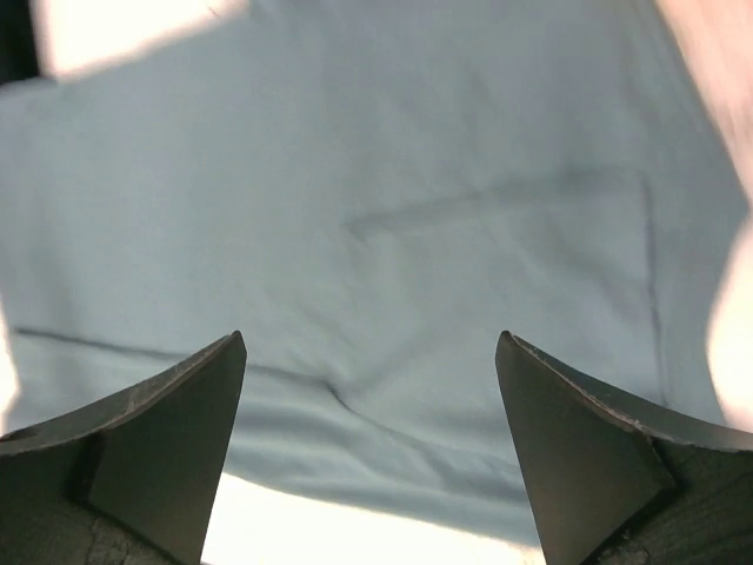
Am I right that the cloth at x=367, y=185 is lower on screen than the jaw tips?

nope

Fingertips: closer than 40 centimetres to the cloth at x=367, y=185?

yep

